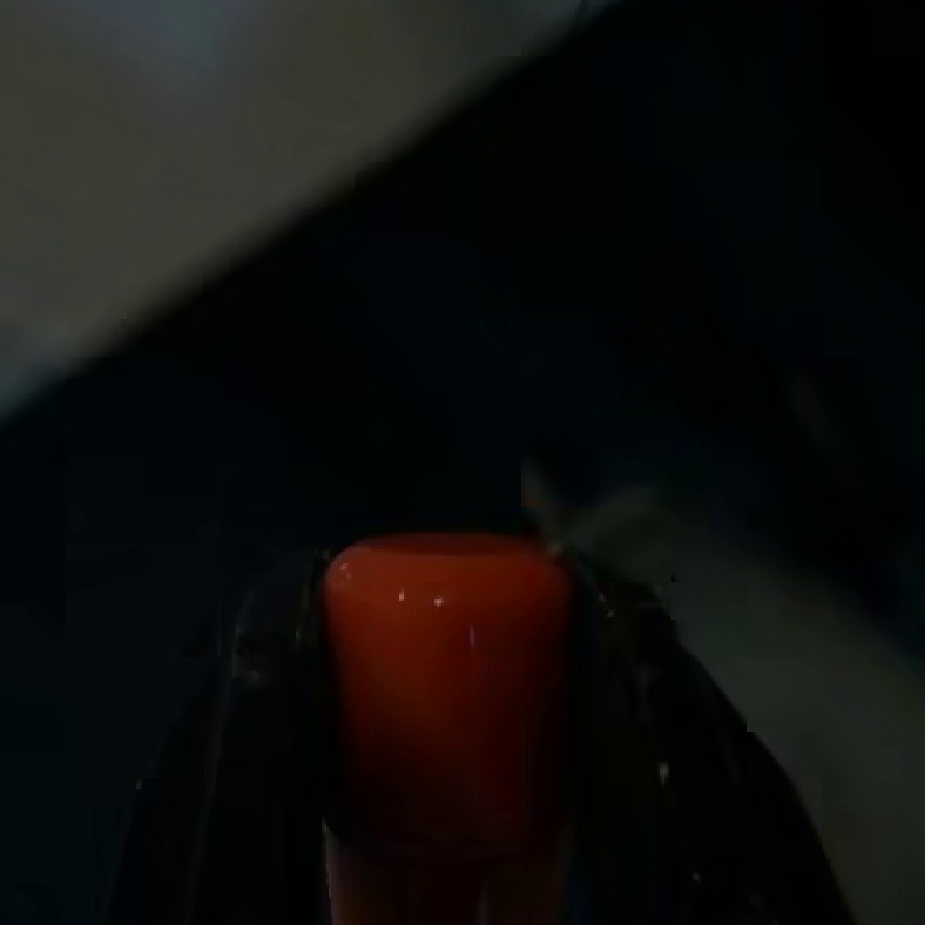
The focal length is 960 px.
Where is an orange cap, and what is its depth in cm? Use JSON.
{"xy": [447, 623], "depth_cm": 8.8}
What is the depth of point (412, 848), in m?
0.090
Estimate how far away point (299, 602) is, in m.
0.093
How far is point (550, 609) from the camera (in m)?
0.091
